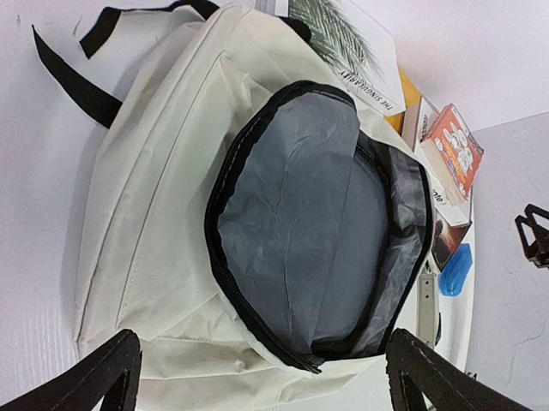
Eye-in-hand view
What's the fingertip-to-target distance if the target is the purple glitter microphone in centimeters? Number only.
Can't see any purple glitter microphone
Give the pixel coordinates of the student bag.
x=154, y=214
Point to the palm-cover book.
x=343, y=43
